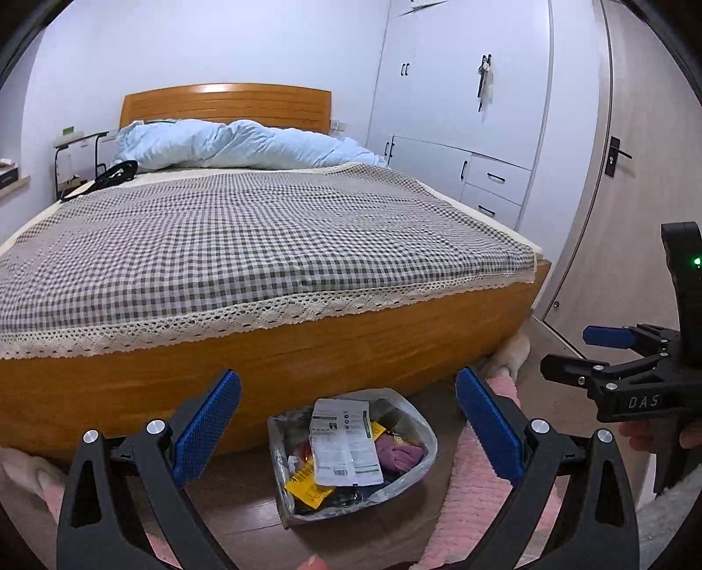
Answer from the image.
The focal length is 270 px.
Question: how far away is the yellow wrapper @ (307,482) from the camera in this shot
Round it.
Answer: ~0.38m

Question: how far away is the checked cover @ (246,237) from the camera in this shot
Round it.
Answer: ~0.38m

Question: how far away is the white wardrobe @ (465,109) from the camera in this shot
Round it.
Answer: ~1.26m

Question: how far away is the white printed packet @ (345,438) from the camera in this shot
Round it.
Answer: ~0.47m

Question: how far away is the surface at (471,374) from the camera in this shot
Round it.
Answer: ~0.10m

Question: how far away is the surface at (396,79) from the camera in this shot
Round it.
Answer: ~1.73m

